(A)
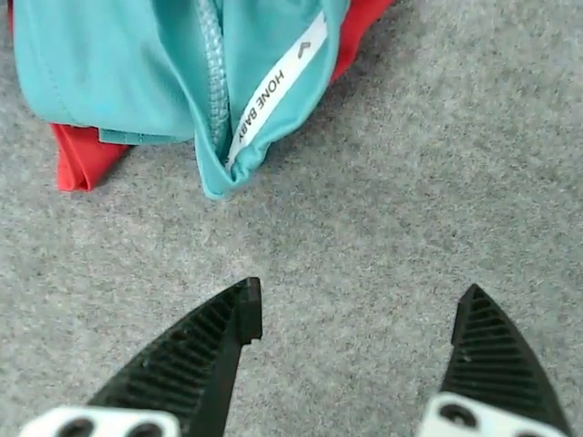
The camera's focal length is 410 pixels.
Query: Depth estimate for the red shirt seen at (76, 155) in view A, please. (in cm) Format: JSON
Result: {"answer_cm": 20.1}
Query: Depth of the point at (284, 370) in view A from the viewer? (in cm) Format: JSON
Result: {"answer_cm": 22.1}
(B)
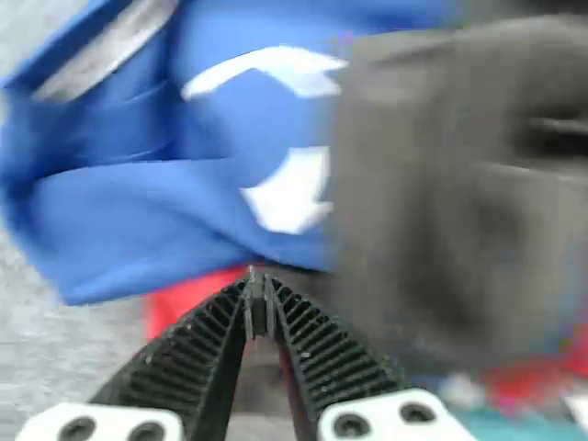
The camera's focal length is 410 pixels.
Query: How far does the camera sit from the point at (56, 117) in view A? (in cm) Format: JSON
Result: {"answer_cm": 18.3}
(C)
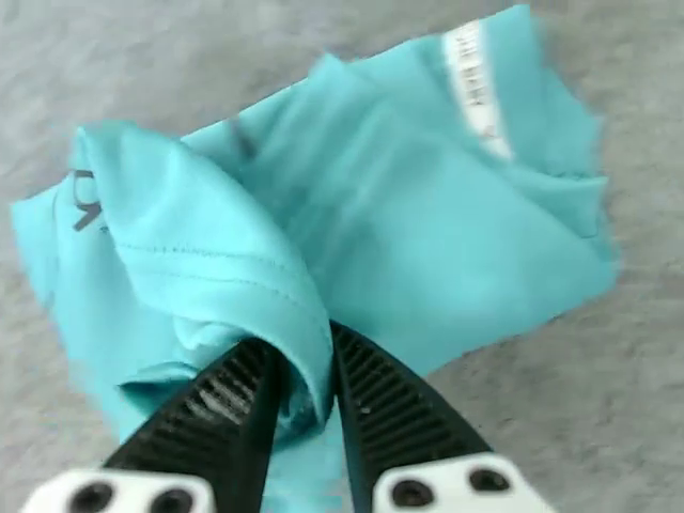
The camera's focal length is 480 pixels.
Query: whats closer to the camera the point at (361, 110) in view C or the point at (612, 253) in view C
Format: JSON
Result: {"answer": "point at (361, 110) in view C"}
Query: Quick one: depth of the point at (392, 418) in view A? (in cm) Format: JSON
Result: {"answer_cm": 22.0}
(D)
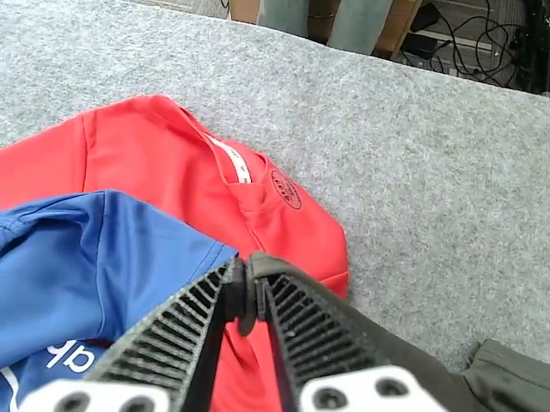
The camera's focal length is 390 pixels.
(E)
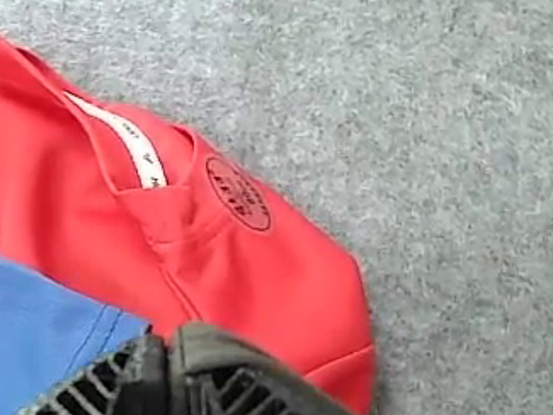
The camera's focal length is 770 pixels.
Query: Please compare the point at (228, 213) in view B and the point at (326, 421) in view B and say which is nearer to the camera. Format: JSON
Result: {"answer": "point at (326, 421) in view B"}
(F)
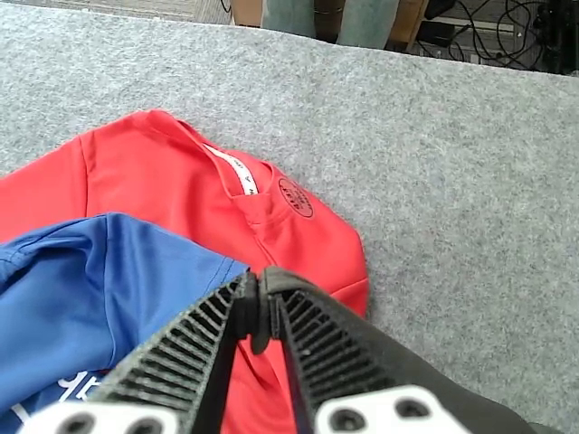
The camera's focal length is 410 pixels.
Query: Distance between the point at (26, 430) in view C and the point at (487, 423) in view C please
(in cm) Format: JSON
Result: {"answer_cm": 20.7}
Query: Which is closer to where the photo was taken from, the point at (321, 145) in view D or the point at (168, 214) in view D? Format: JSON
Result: {"answer": "point at (168, 214) in view D"}
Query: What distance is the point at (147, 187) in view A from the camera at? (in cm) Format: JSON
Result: {"answer_cm": 21.1}
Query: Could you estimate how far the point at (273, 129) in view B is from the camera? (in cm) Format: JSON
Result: {"answer_cm": 16.3}
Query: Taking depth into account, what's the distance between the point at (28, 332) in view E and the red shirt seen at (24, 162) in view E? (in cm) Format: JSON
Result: {"answer_cm": 6.9}
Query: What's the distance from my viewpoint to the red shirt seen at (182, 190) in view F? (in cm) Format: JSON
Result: {"answer_cm": 28.3}
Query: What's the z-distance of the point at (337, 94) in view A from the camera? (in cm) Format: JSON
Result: {"answer_cm": 20.4}
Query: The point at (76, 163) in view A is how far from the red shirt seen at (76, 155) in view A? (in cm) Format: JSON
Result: {"answer_cm": 0.8}
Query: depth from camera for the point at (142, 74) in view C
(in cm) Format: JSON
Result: {"answer_cm": 19.3}
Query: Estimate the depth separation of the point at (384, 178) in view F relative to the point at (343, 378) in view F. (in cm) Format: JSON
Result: {"answer_cm": 21.0}
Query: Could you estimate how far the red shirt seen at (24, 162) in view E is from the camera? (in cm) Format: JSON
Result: {"answer_cm": 28.1}
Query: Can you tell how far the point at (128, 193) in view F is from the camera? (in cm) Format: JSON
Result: {"answer_cm": 28.5}
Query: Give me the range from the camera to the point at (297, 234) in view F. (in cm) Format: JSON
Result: {"answer_cm": 24.4}
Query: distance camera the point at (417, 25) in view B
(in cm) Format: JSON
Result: {"answer_cm": 19.0}
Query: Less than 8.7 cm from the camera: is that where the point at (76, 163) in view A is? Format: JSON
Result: {"answer": false}
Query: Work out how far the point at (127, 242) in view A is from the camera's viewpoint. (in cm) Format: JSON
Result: {"answer_cm": 21.5}
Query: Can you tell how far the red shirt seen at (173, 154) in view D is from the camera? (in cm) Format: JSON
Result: {"answer_cm": 28.8}
